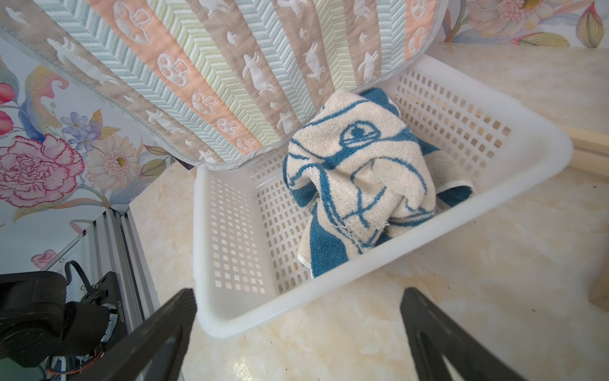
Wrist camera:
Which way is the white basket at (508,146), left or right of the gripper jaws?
right

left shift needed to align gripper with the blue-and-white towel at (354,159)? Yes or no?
no

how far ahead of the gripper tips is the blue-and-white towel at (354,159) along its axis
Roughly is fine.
approx. 14 cm

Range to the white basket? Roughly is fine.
approx. 20 cm

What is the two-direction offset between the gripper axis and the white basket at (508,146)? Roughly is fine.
right by 20 cm, up by 3 cm

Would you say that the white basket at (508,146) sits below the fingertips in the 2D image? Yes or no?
no

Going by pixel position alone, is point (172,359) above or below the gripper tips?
below

